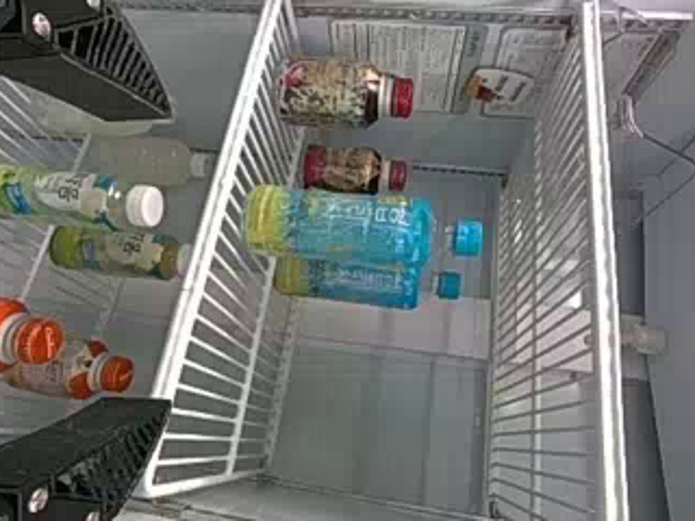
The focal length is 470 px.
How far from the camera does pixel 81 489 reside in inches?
4.97

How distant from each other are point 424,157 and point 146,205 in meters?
0.41

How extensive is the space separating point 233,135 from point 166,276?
9.52 inches

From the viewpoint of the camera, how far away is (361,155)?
0.58m

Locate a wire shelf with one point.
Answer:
(183, 326)

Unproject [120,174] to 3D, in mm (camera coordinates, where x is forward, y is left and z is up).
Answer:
(614, 299, 113)

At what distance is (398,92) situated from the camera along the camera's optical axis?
449mm

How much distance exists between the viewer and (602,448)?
0.28m

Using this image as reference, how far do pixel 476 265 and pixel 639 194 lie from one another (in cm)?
24.9

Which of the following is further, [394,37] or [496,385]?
[496,385]

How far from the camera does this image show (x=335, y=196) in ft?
1.35

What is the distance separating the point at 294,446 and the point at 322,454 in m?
0.04

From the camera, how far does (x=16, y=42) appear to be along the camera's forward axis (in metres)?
0.11

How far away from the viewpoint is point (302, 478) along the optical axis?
59.9 centimetres

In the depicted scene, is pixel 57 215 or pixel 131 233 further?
pixel 131 233

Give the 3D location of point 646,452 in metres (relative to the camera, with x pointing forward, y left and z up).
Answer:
(0.577, -0.364, -0.235)

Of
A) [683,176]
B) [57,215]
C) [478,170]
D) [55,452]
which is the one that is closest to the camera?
[55,452]

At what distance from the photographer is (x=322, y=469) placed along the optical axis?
1.978ft
